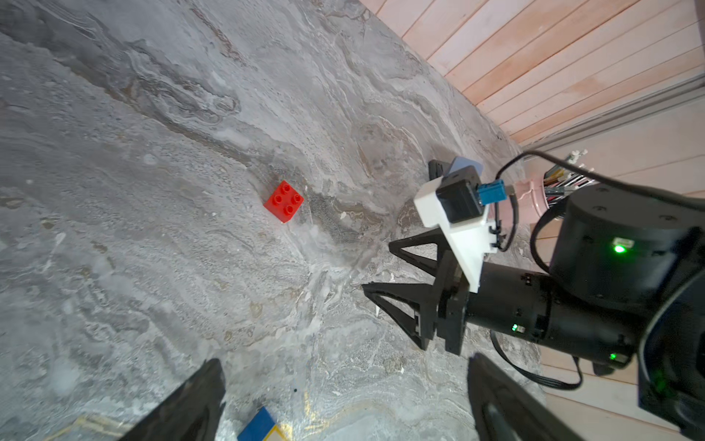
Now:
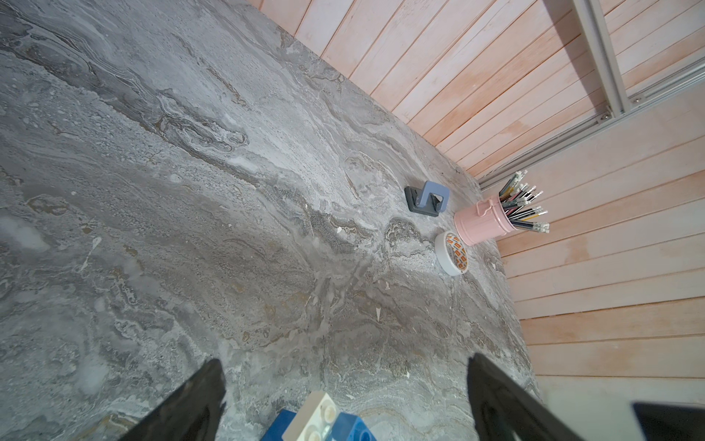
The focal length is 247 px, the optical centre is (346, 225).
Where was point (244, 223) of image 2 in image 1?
[231, 211]
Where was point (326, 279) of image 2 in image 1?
[322, 272]
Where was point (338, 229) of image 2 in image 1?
[342, 215]
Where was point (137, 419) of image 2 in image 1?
[113, 418]
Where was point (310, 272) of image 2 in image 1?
[304, 265]
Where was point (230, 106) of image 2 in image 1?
[219, 60]
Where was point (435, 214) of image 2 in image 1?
hidden
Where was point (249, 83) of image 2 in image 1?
[244, 28]
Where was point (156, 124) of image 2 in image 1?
[126, 89]
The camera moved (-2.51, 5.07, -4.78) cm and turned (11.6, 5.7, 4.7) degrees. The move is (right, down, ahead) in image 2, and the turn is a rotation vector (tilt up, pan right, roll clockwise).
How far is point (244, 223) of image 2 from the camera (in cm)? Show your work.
Same point in image 1: (231, 211)
Lens distortion: small
With the camera's turn undone = (231, 211) rotated by (-11.6, -5.7, -4.7) degrees = (199, 273)
Parallax in y = 273 - 223 = 50 px
Pixels from centre = 273 - 225 = 48 px
Depth = (focal length * move down - pixels from centre * move ahead) / parallax = (247 * 5.07 - 48 * (-4.78)) / 50 = (1252.29 - (-229.44)) / 50 = 1481.73 / 50 = 29.6 cm
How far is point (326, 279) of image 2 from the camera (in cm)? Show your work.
Same point in image 1: (322, 272)
Lens distortion: small
With the camera's turn undone = (322, 272) rotated by (-11.6, -5.7, -4.7) degrees = (301, 331)
Parallax in y = 331 - 279 = 52 px
Pixels from centre = 331 - 225 = 106 px
Depth = (focal length * move down - pixels from centre * move ahead) / parallax = (247 * 5.07 - 106 * (-4.78)) / 52 = (1252.29 - (-506.68)) / 52 = 1758.97 / 52 = 33.8 cm
